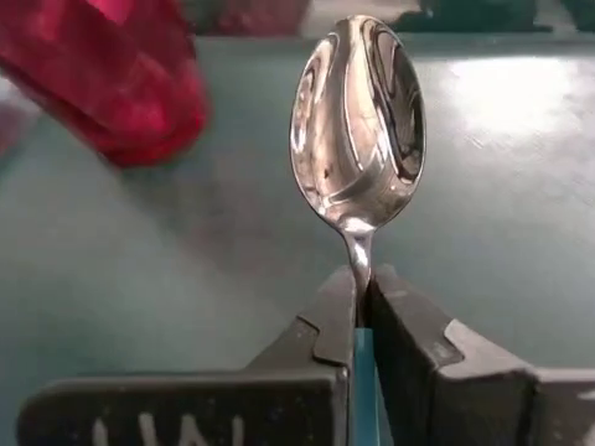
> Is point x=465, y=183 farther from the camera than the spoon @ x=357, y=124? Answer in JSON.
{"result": true}
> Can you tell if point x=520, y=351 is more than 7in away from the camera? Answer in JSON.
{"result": false}
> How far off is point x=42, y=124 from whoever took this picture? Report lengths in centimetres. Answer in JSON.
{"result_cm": 24.2}
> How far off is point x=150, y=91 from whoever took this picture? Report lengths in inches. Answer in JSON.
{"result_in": 6.7}
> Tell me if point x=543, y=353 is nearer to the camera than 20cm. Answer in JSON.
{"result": true}
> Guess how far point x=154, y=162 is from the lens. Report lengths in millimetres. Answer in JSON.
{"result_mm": 201}
